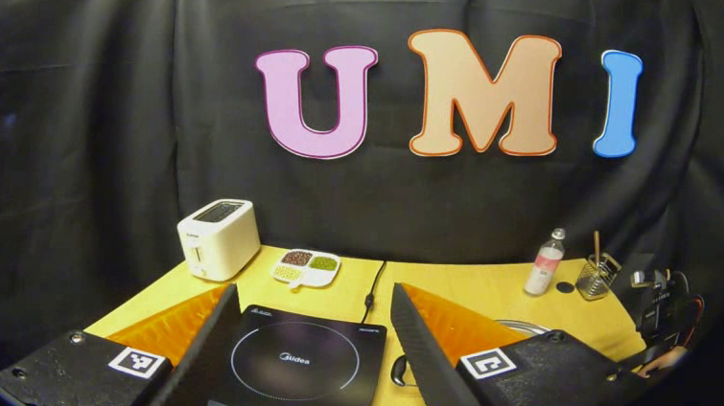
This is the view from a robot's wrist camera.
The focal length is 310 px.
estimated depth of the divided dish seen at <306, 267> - 68.5 centimeters
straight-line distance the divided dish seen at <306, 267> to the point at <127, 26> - 86.7 centimeters
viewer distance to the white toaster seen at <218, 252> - 58.0 centimeters
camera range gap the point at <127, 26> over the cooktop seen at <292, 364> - 10.9 centimeters
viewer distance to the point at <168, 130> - 70.3 centimeters
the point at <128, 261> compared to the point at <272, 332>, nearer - the point at <272, 332>
